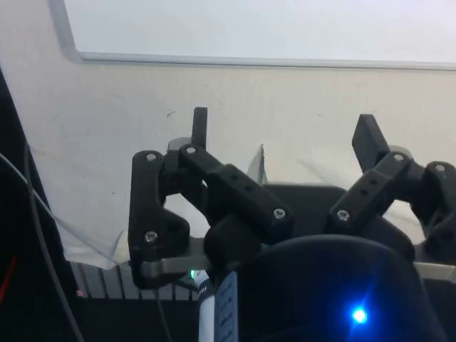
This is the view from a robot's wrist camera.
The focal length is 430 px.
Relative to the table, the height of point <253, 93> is 0 mm.
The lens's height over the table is 513 mm.
